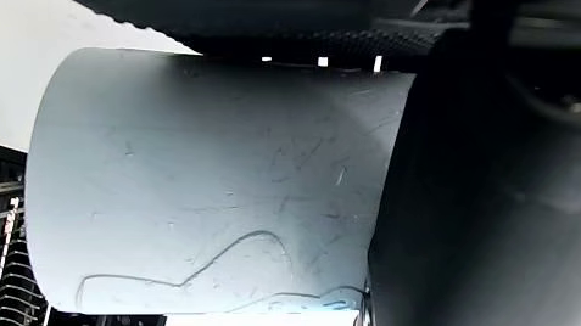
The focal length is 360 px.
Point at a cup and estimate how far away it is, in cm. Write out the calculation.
Pixel: (212, 191)
Edge pixels: (202, 313), (224, 65)
Apparent span = sqrt((224 - 202)^2 + (313 - 65)^2) = 249 px
Physical span ≈ 5.6 cm
Distance from the camera = focal length * physical span / apparent span = 360 * 5.6 / 249 = 8.1 cm
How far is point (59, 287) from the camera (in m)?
0.08
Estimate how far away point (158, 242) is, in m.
0.08
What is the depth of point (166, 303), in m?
0.08
